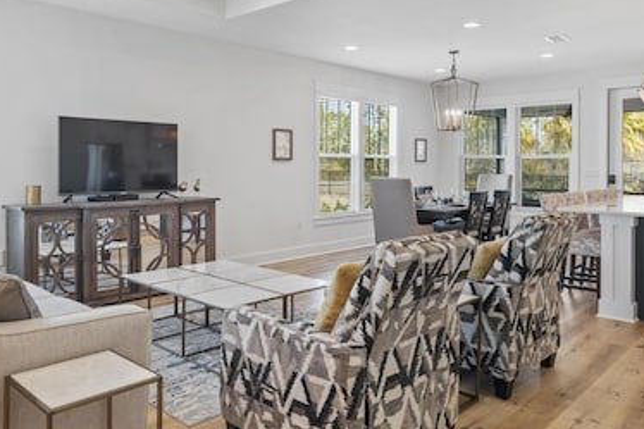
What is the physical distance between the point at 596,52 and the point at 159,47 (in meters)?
5.12

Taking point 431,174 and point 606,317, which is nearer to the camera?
point 606,317

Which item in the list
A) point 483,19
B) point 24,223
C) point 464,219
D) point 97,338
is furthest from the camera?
point 464,219

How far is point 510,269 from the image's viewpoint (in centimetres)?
303

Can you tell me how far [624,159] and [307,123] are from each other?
4.35 meters

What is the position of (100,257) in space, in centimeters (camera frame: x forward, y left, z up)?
(459, 182, -34)

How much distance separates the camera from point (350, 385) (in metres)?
1.99

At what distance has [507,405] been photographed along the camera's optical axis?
118 inches

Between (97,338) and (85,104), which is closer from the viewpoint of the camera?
(97,338)

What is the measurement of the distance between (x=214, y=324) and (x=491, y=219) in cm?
375

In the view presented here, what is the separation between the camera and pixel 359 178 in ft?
26.7

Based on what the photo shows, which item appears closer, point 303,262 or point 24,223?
point 24,223

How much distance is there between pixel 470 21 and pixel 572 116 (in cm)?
367

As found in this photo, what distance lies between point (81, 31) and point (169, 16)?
78cm

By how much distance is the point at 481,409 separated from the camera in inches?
116

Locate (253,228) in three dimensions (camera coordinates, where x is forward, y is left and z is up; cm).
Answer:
(659, 80, -15)

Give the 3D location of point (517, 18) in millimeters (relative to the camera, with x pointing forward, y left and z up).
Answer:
(5184, -1816, 1836)

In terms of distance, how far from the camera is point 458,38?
5994 mm

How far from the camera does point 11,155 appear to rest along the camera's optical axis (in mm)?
4466

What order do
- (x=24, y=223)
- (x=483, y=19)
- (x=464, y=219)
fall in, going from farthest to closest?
(x=464, y=219), (x=483, y=19), (x=24, y=223)

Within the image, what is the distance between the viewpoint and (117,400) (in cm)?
232

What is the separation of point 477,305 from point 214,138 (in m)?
3.85

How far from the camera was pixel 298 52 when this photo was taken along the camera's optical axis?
6.68 metres
